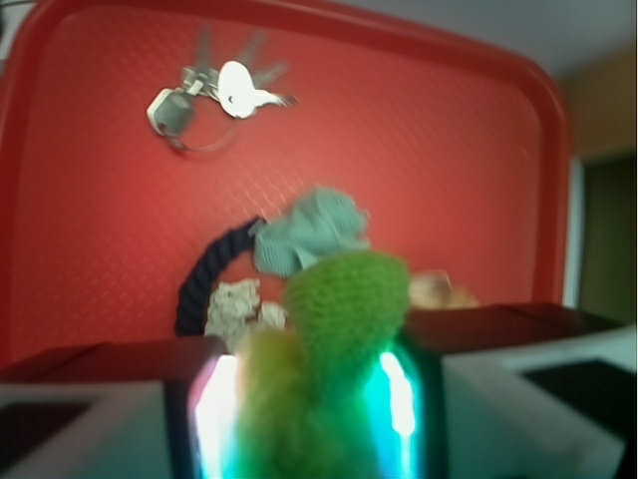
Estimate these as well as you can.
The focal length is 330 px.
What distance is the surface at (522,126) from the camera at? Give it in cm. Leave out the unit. 24.9
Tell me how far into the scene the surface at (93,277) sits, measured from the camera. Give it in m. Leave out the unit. 0.197
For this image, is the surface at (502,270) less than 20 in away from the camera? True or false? True
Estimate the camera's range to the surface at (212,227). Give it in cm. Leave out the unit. 20.9
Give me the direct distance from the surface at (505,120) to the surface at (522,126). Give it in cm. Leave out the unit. 1.7
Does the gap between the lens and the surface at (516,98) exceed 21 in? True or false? False
